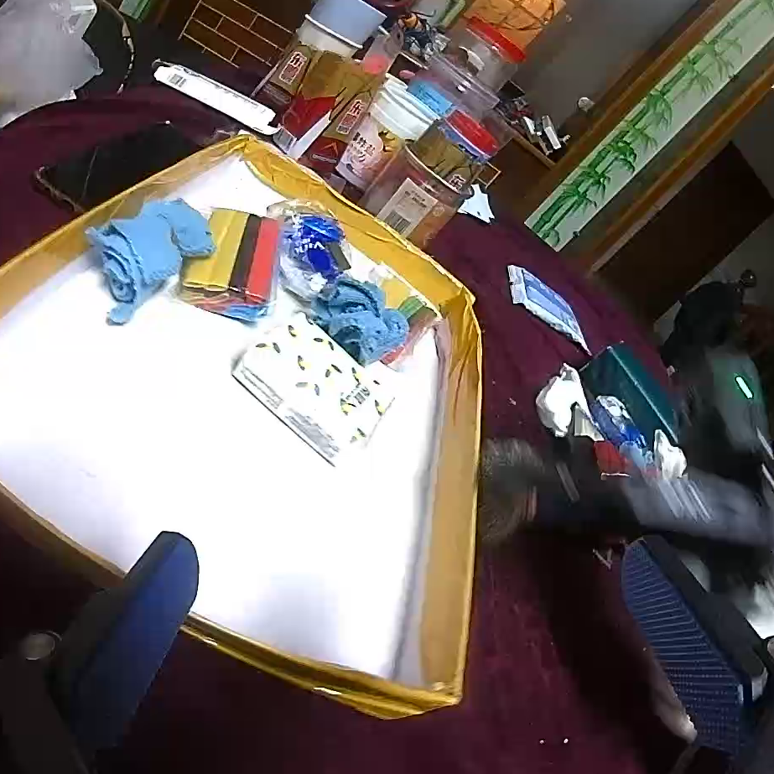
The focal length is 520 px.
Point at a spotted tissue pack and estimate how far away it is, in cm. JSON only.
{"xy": [314, 392], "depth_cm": 24.8}
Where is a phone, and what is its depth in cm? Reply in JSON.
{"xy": [108, 166], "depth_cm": 27.6}
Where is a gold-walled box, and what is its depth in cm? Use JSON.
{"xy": [459, 447], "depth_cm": 29.5}
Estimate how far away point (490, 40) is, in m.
0.487
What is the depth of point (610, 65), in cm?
119.0
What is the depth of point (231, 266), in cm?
26.9
